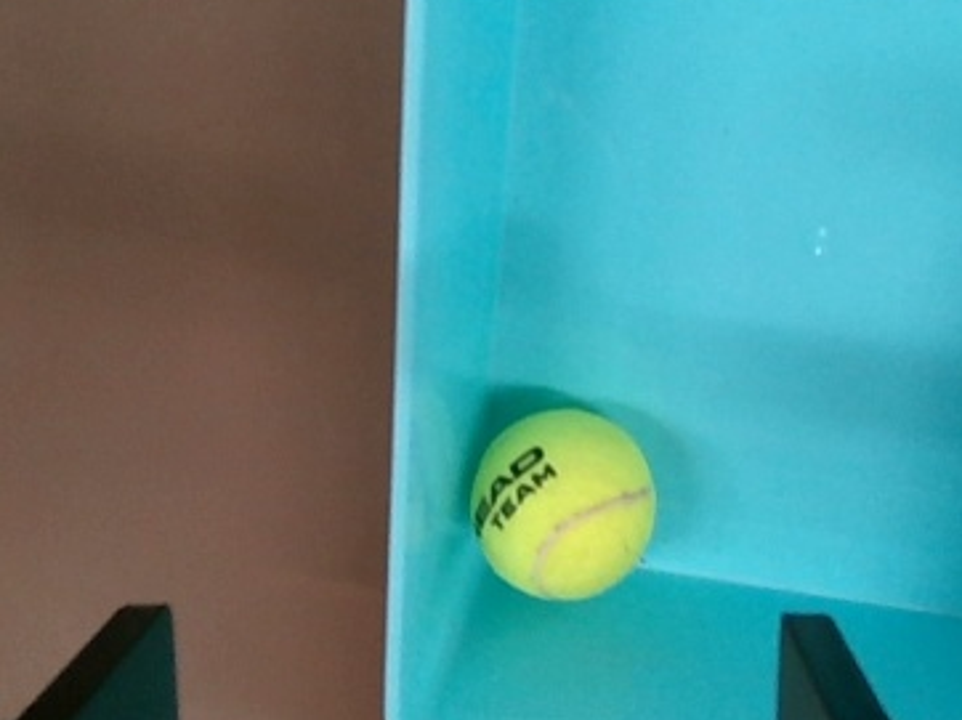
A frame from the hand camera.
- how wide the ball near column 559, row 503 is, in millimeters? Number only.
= 65
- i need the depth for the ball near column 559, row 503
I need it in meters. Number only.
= 0.346
